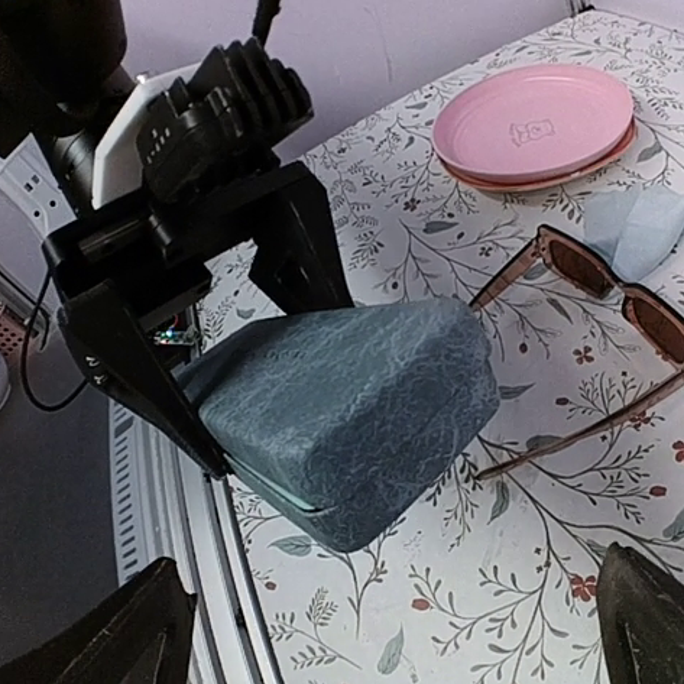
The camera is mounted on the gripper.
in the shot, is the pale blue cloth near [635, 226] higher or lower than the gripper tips higher
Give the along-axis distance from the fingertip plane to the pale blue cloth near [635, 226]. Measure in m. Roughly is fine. 0.26
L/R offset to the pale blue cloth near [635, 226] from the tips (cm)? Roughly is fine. right by 18
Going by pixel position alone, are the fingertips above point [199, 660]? yes
